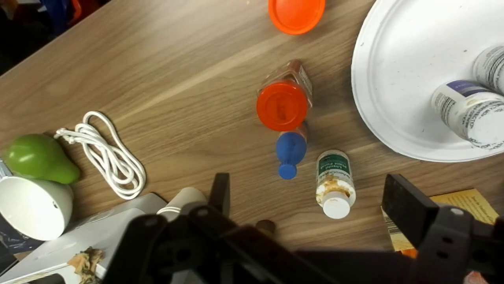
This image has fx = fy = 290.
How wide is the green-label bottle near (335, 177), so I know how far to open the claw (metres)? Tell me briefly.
The green-label bottle near (335, 177): about 0.039 m.

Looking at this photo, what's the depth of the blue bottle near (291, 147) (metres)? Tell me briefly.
It's roughly 0.294 m from the lens.

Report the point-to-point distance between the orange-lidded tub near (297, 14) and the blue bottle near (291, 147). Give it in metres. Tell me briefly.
Best guess: 0.126 m.

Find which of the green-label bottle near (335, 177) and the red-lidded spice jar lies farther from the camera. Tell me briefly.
Probably the green-label bottle.

